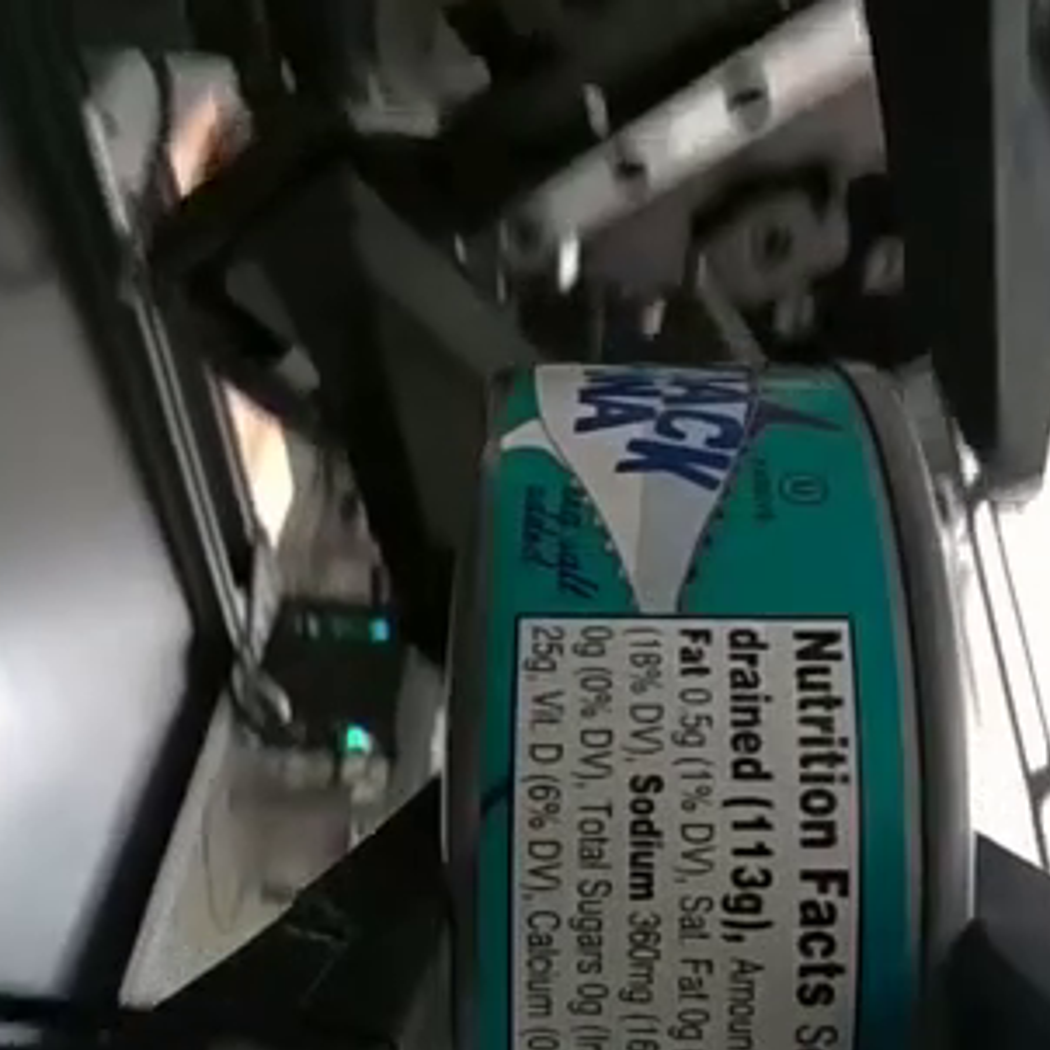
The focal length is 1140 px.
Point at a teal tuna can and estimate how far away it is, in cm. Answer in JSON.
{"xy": [728, 801], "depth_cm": 7.1}
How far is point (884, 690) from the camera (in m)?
0.074
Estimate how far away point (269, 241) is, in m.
0.168
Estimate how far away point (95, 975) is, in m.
0.537
